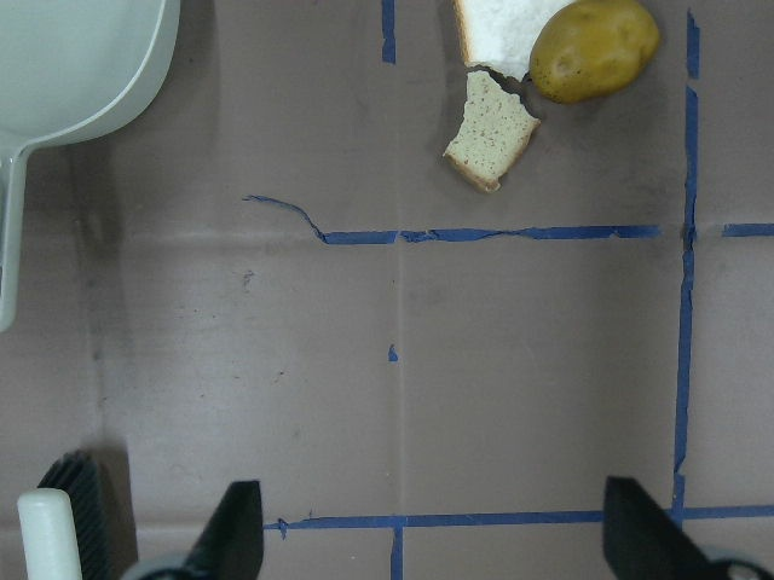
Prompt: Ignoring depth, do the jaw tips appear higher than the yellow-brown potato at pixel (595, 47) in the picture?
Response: no

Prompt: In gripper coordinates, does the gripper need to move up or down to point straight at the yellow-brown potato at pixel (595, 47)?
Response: up

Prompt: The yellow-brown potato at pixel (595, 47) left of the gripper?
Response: no

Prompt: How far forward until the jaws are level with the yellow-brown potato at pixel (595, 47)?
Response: roughly 24.8 centimeters

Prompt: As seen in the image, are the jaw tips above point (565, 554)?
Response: yes

